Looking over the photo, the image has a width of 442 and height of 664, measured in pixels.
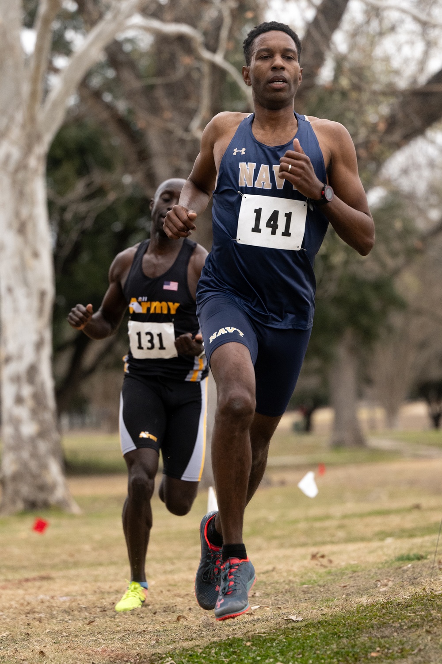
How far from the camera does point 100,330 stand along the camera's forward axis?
1156cm

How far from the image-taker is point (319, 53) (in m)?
30.6

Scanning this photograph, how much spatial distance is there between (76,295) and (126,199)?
2.86 m

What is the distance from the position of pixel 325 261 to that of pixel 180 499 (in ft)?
98.8

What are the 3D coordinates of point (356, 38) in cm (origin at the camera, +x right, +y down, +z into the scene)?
(240, -517, 2909)

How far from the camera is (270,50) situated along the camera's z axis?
26.4ft

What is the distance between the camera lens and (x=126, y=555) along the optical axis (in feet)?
55.8

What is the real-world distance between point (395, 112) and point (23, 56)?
30.5ft

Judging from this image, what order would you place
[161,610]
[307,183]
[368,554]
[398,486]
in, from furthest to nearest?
[398,486] > [368,554] > [161,610] > [307,183]

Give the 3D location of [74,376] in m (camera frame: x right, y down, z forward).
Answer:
(-4.33, 1.31, 48.59)

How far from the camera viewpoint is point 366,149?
108 feet

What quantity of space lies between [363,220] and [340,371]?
53326mm

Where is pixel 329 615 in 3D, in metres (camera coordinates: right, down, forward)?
(0.53, 1.36, 7.95)

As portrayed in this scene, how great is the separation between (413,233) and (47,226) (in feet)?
74.7

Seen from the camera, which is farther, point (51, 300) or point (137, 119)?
point (137, 119)

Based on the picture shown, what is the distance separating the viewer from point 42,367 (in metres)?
27.4

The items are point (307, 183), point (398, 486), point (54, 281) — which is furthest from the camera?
point (54, 281)

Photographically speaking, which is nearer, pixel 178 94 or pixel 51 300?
pixel 51 300

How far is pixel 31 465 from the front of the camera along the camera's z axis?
1060 inches

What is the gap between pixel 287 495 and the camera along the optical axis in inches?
1192

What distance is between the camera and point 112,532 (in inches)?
841

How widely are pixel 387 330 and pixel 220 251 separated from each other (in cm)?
4743

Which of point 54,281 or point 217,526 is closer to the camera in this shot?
point 217,526
